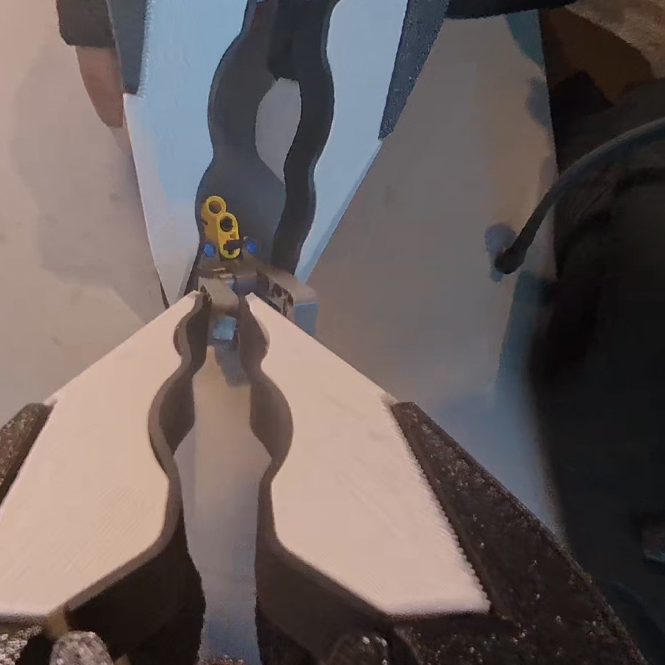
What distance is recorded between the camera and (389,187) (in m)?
0.25

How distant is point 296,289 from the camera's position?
16.1cm

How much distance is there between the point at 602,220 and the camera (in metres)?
0.26

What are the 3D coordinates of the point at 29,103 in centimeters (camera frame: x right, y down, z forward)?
(-10.7, -8.0, 17.7)

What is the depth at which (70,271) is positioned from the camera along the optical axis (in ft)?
0.55

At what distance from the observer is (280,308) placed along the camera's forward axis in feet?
0.53

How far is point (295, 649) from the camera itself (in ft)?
0.55

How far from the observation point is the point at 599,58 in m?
0.38

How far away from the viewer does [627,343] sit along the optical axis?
218mm

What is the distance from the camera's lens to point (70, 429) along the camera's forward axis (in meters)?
0.08

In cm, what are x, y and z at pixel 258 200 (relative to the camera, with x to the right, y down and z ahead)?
(-3.2, -5.2, 21.4)
